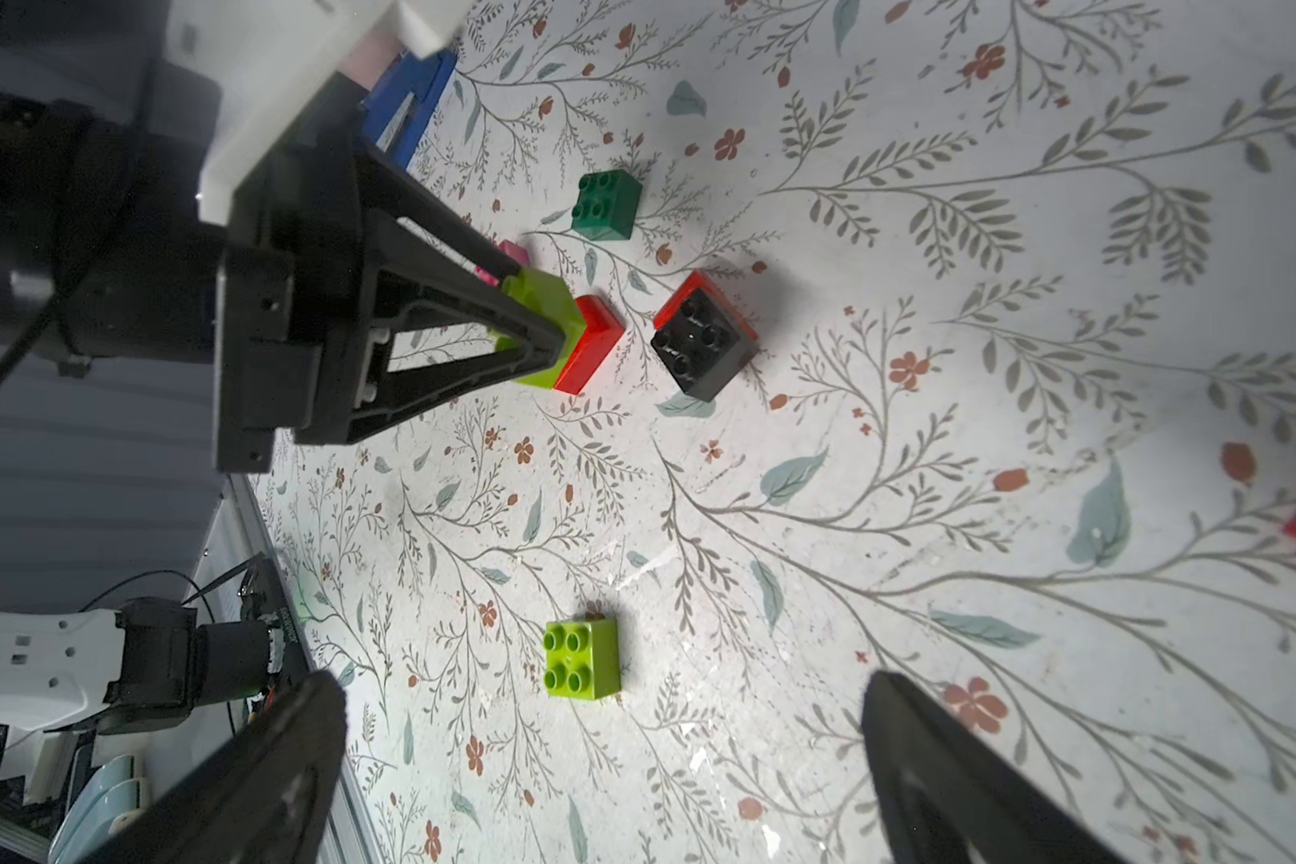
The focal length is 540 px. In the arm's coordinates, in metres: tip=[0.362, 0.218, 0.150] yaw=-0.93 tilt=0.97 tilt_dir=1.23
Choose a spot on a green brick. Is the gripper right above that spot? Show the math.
Green brick: at (582, 672)
Going straight down, the gripper lands at: (852, 638)
Error right in the picture ≈ -0.117 m
Error up in the picture ≈ -0.020 m
Picture right, in the arm's axes = (cos(yaw), sin(yaw)) = (cos(-0.93), sin(-0.93)) = (0.598, -0.802)
Picture up, in the arm's axes = (-sin(yaw), cos(yaw)) = (0.802, 0.598)
Move = error right × picture right + error up × picture up = -0.117 × (0.598, -0.802) + (-0.020) × (0.802, 0.598) = (-0.086, 0.082) m
Target = tip + move = (0.362, 0.218) + (-0.086, 0.082) = (0.276, 0.300) m
Distance to move = √((-0.086)² + 0.082²) = 0.119 m
Lined up (within 0.02 m)? 0.119 ≥ 0.02, so no
